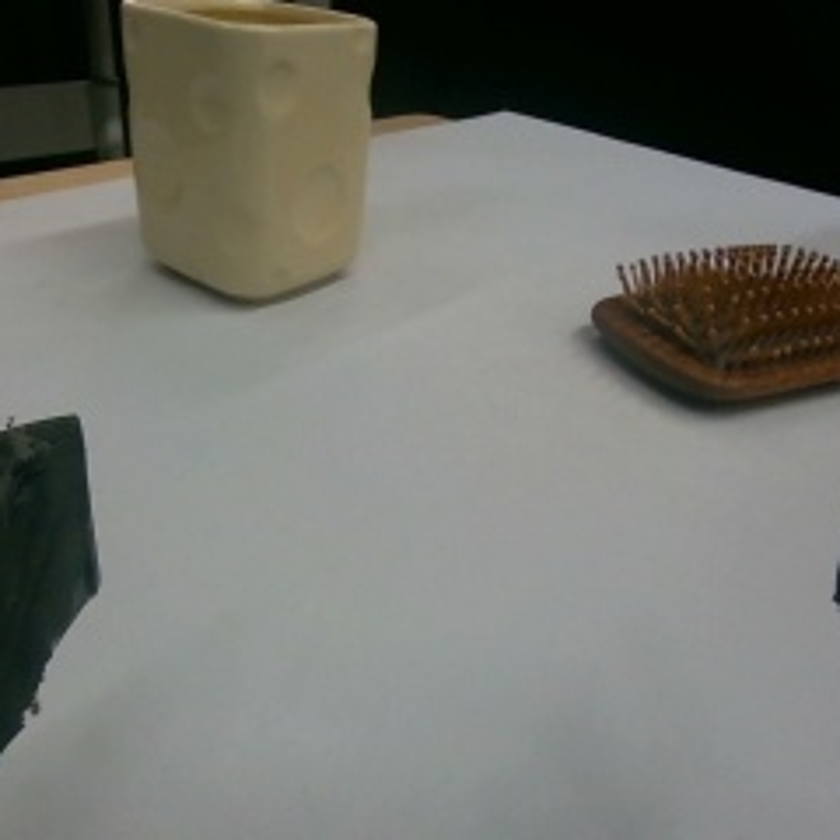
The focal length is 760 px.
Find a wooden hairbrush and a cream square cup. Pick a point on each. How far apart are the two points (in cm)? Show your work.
Wooden hairbrush: at (743, 323), depth ≈ 29.1 cm
Cream square cup: at (250, 68), depth ≈ 27.0 cm
Gap in the image plane ≈ 20.6 cm
Depth gap = 29.1 − 27.0 = 2.1 cm
Distance = √(gap in the image plane² + depth gap²) = √(20.6² + 2.1²) = 20.7 cm
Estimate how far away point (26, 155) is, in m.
1.681
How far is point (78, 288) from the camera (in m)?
0.323
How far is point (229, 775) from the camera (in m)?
0.150
